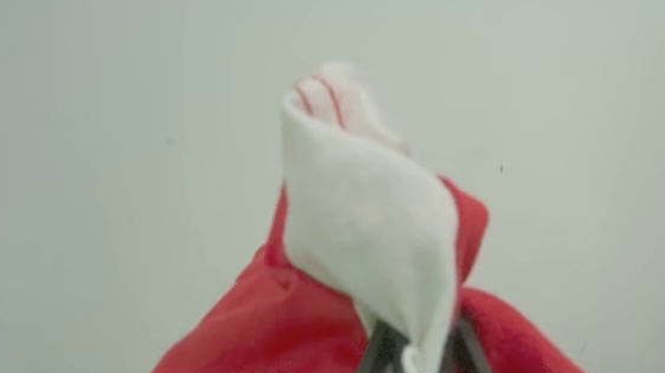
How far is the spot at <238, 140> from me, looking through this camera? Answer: around 570 millimeters
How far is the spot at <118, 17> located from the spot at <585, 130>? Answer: around 523 millimeters
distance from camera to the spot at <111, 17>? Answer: around 522 millimeters
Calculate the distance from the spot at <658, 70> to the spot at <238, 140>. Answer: around 542 millimeters
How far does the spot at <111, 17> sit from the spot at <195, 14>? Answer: around 67 millimeters
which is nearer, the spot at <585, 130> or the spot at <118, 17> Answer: the spot at <118, 17>
